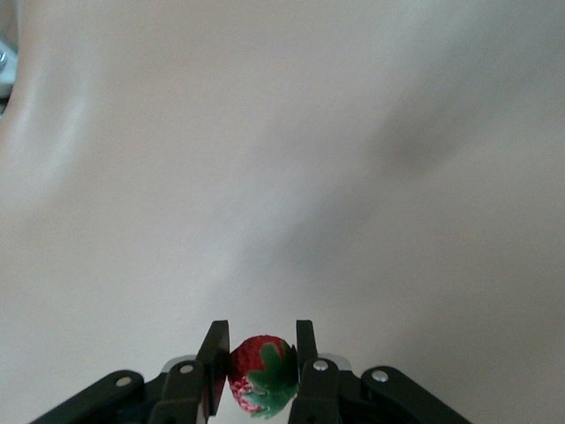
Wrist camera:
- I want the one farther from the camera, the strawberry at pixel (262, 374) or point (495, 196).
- Point (495, 196).
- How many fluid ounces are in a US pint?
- 16 fluid ounces
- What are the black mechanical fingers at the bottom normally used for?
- They are normally used for gripping and holding objects.
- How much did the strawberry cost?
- I can't tell its price from the photo.
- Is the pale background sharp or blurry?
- The pale background looks soft and blurry, with little clear detail.
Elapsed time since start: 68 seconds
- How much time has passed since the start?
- 68 seconds
